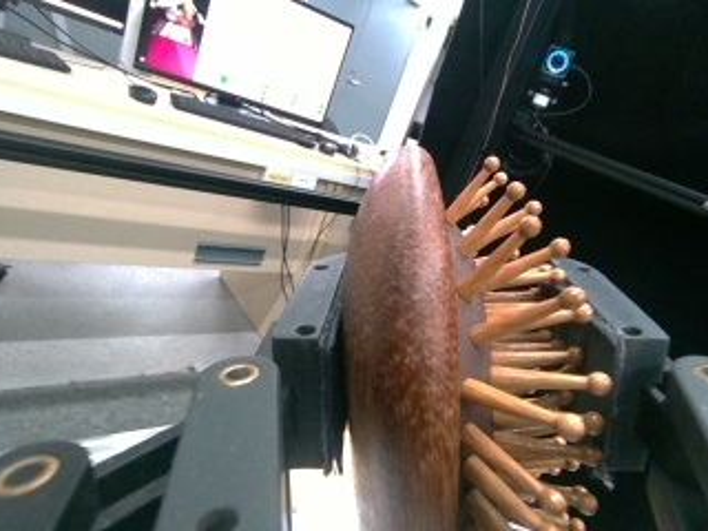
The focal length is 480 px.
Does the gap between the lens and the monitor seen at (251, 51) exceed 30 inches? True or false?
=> true
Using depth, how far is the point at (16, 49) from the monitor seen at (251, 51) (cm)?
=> 59.5 centimeters
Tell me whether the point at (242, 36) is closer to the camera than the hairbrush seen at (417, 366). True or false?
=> false
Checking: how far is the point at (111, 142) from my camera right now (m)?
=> 1.133 meters
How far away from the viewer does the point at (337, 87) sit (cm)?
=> 170.3 centimeters
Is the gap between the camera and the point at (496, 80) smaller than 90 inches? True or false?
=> true
